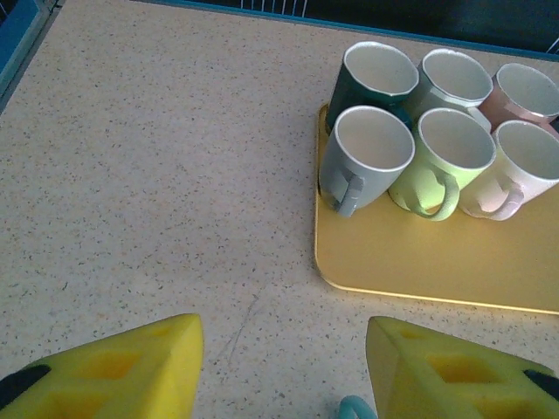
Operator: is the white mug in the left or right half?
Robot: Right
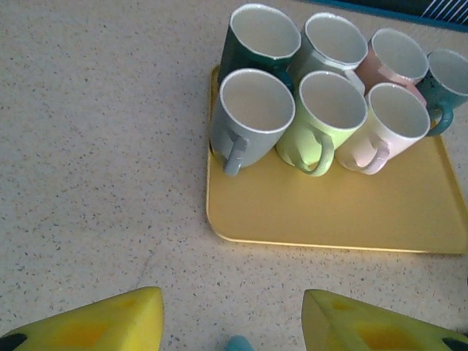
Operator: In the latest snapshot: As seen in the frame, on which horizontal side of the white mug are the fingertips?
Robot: Left
